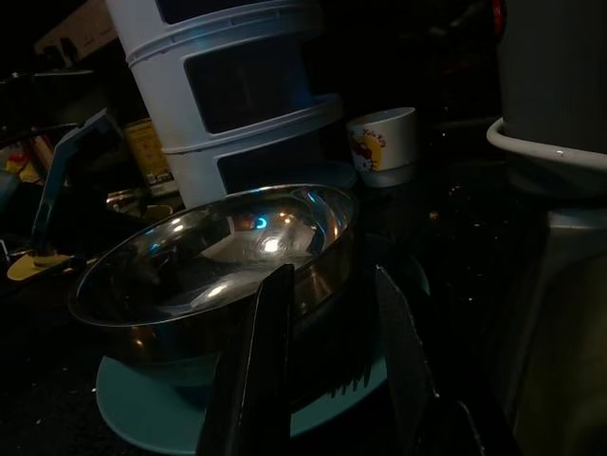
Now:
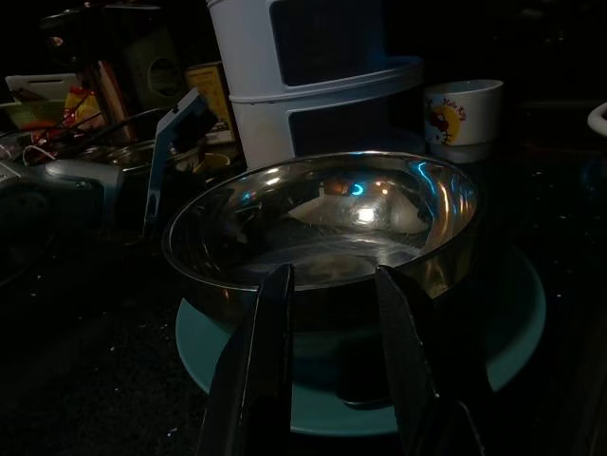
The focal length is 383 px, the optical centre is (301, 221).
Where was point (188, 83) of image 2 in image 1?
[127, 139]
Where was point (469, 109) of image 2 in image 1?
[387, 136]
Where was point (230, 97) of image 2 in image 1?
[162, 149]
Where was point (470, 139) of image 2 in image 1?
[393, 163]
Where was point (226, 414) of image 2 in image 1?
on the gripper
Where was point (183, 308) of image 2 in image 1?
[110, 365]
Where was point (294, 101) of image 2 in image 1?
[220, 146]
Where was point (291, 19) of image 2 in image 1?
[208, 72]
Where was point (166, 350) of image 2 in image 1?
[96, 412]
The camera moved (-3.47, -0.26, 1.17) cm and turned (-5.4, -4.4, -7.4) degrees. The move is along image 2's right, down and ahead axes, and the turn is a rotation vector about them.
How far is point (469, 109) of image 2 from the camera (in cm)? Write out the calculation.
Same point in image 1: (387, 136)
Lens distortion: small
With the camera's turn undone = (387, 136) rotated by (5.4, 4.4, 7.4) degrees = (434, 109)
Shift in x = 434 - 469 = -35 px
Pixels from centre = 434 - 301 = 133 px
Depth = (focal length · move right - pixels from centre · move ahead) / shift = (383 · (-3.47) - 133 · 1.17) / (-35) = (-1329.01 - 155.61) / (-35) = -1484.62 / (-35) = 42.4 cm
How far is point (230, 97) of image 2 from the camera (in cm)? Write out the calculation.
Same point in image 1: (162, 149)
Lens distortion: small
With the camera's turn undone = (162, 149) rotated by (5.4, 4.4, 7.4) degrees = (204, 97)
Shift in x = 204 - 230 = -26 px
Pixels from centre = 204 - 301 = -97 px
Depth = (focal length · move right - pixels from centre · move ahead) / shift = (383 · (-3.47) - (-97) · 1.17) / (-26) = (-1329.01 - (-113.49)) / (-26) = -1215.52 / (-26) = 46.8 cm
